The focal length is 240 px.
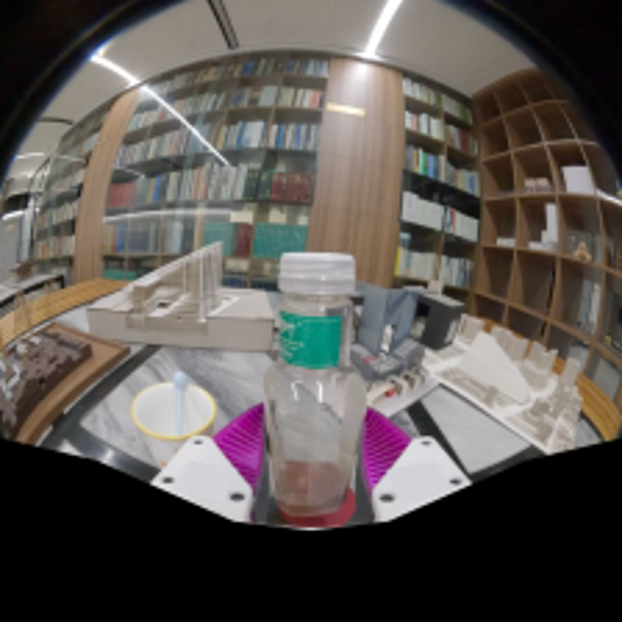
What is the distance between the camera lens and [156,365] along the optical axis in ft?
1.421

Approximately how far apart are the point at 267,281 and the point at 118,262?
1710 mm

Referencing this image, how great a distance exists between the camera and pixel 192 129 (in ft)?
5.186

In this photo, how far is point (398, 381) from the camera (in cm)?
44.7

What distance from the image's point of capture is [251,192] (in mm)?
1815

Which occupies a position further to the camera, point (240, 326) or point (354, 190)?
point (354, 190)

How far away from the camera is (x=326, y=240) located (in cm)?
191.6

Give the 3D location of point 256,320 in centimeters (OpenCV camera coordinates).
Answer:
(-12.8, 2.4, 56.2)

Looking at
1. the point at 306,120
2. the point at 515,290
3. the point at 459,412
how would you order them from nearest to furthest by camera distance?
1. the point at 459,412
2. the point at 515,290
3. the point at 306,120

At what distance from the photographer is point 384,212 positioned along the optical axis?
186.9 centimetres

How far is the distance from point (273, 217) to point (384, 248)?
0.959 meters

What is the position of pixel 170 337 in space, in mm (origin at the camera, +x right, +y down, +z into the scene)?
(-344, 66, 522)

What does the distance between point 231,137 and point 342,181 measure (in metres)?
1.084

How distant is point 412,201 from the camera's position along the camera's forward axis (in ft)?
6.098

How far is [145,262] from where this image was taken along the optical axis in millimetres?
1950

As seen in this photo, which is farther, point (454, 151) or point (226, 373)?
point (454, 151)

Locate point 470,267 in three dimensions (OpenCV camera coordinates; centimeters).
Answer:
(161.5, -42.9, 205.0)

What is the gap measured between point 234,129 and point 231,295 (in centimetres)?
185.7

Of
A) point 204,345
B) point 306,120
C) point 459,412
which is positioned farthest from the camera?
point 306,120

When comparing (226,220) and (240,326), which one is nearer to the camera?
(240,326)

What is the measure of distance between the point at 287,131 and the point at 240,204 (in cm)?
78.0

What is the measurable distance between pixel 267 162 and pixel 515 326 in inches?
107.87

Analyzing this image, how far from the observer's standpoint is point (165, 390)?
0.790ft
